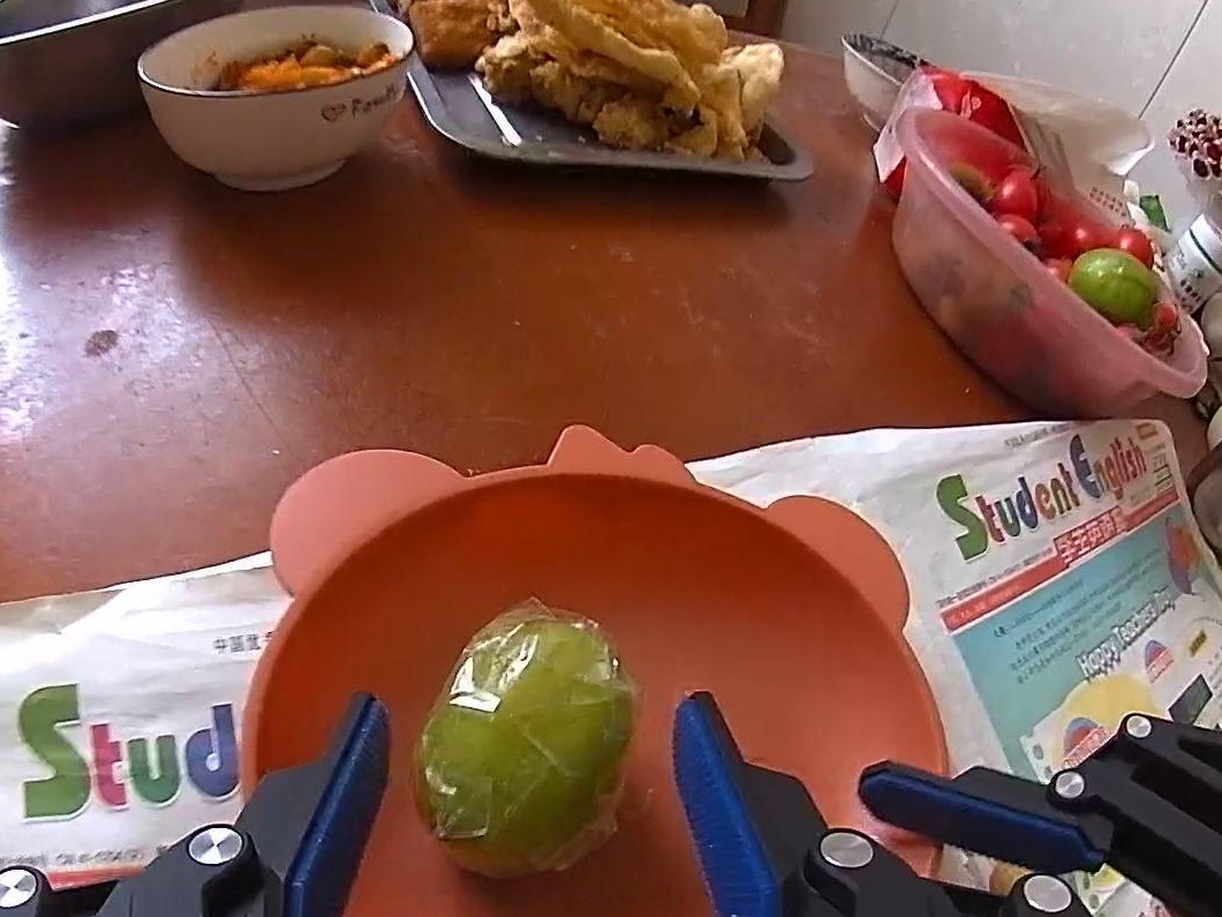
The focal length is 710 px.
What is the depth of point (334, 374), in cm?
20.8
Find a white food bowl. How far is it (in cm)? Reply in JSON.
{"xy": [255, 142], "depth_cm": 21.5}
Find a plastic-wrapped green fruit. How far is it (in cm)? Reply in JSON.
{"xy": [518, 761], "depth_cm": 11.8}
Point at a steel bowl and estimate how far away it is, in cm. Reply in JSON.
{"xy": [51, 47], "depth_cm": 20.4}
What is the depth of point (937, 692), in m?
0.184
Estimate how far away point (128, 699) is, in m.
0.141
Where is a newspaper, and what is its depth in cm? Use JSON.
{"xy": [1076, 579], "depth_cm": 22.3}
